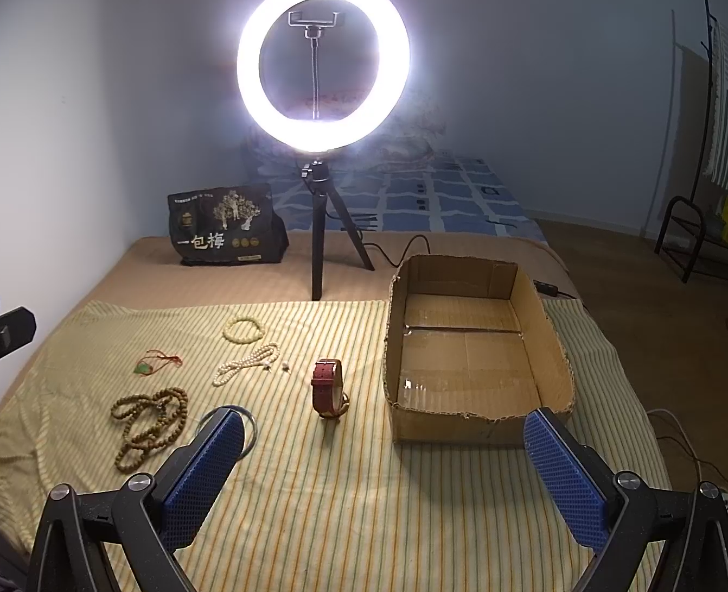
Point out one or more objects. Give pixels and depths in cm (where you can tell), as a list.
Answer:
- empty cardboard box [473, 354]: 36.5 cm
- floor [712, 386]
- red-strapped watch [329, 387]: 28.7 cm

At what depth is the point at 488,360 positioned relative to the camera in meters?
0.356

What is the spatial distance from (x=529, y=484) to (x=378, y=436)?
0.148 meters

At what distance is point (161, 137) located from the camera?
0.727 m

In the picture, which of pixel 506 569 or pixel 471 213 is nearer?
pixel 506 569

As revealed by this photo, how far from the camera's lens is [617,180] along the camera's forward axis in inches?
54.21

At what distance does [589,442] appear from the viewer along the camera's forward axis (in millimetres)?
258

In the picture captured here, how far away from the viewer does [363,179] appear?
1091 mm

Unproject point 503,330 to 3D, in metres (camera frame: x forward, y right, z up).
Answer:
(0.395, 0.176, -0.043)

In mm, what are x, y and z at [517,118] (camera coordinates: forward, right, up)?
(1356, 738, 892)

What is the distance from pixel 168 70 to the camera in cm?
66.1

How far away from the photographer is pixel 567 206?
1.545 meters

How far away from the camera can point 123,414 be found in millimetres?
298

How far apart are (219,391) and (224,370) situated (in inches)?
1.35

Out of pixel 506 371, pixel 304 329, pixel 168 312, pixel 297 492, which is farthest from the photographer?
pixel 168 312

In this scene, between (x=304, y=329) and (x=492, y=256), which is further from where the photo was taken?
(x=492, y=256)

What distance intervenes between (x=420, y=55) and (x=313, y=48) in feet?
4.188

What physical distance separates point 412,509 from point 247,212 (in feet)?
1.692
